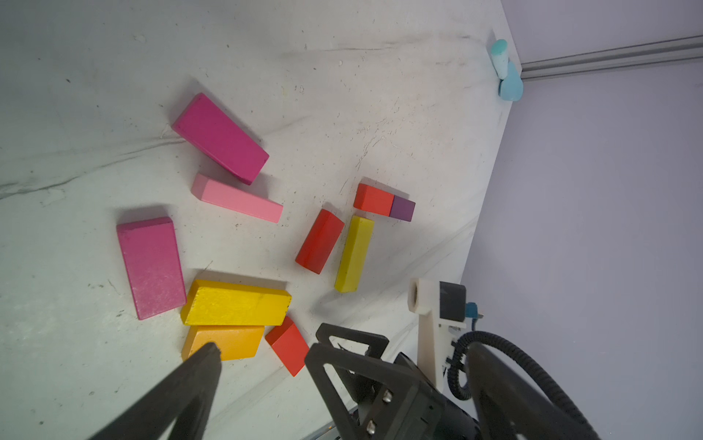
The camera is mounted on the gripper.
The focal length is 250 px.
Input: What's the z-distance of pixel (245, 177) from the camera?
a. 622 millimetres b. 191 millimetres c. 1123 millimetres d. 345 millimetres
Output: b. 191 millimetres
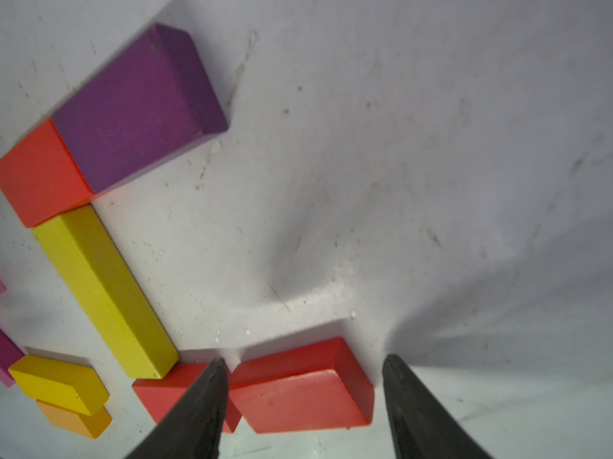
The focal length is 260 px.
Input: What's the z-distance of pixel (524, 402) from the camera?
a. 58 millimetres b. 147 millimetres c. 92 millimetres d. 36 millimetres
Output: c. 92 millimetres
